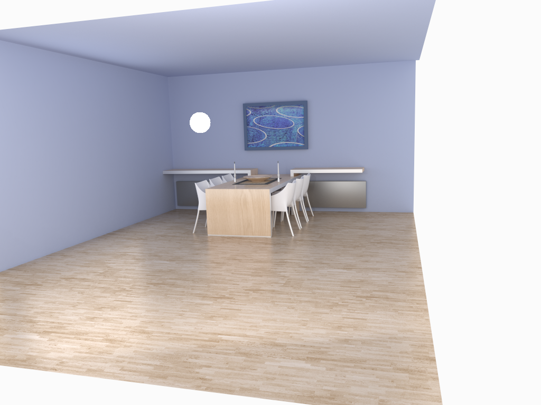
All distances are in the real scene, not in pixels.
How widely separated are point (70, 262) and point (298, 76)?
5211 millimetres

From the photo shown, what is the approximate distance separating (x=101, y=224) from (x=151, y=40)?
3.08 metres

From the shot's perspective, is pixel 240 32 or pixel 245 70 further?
pixel 245 70

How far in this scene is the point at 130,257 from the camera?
6.02m

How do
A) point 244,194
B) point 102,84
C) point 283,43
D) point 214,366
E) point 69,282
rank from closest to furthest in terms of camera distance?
point 214,366
point 69,282
point 283,43
point 244,194
point 102,84

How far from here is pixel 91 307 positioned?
428 centimetres

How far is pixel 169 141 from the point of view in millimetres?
9521

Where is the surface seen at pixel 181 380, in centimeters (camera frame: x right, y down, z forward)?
(-56, 112, 295)

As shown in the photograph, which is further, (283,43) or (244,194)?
(244,194)

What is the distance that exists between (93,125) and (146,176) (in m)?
1.70

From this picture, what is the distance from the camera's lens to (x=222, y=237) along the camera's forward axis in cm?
698

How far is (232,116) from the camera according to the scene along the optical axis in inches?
362

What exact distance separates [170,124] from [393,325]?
23.2ft

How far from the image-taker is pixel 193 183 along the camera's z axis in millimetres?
9551

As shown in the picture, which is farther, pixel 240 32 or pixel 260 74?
pixel 260 74

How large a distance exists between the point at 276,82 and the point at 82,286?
216 inches

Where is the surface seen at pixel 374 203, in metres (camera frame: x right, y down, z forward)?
(1.94, 0.02, 8.72)

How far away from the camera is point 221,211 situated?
7030mm

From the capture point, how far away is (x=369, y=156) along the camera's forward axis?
340 inches

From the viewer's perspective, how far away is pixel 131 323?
3879mm

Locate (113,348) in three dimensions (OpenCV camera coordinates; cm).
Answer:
(-115, 107, 343)

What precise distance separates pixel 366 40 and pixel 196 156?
4501 mm

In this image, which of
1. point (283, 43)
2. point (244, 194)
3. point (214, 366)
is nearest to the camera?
point (214, 366)
